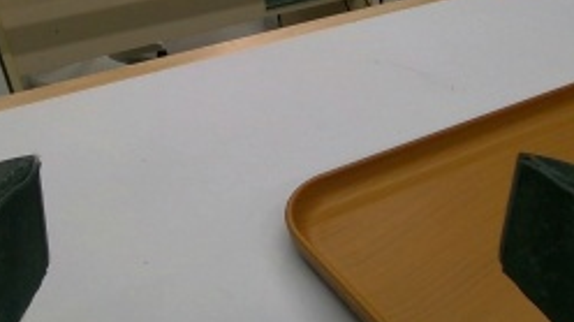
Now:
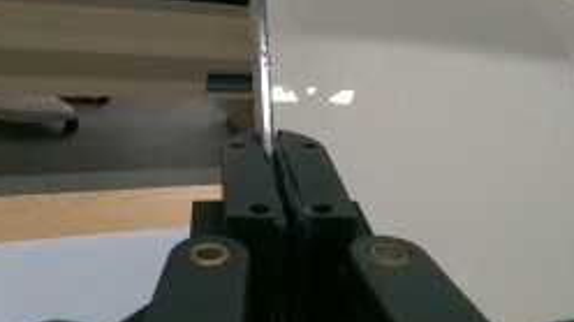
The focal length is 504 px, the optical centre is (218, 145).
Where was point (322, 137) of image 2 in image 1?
out of view
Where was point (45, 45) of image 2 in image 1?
[113, 1]
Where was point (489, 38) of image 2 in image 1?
out of view
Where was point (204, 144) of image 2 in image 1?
hidden
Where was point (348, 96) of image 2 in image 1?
out of view
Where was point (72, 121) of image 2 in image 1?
hidden
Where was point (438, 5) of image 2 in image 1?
out of view
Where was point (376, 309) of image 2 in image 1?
on the gripper
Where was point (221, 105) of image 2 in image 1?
hidden
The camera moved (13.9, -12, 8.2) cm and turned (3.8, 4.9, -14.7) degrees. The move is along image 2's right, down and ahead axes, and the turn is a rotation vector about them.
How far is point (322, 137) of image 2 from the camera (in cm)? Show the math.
Same point in image 1: out of view, so can't triangulate
Estimated depth ≈ 15.3 cm
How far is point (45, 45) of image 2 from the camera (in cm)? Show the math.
Same point in image 1: (113, 1)
Lens distortion: small
Corrected for the turn = (113, 1) rotated by (-3.8, -4.9, 14.7) degrees = (106, 7)
Parallax in x = 106 − 45 = 61 px
Pixels from centre = 106 − 218 = -112 px
Depth = (focal length × move right − pixels from centre × move ahead) ÷ parallax = (504 × 13.9 − (-112) × 8.2) ÷ 61 = (7005.6 − (-918.4)) ÷ 61 = 7924 ÷ 61 = 129.9 cm
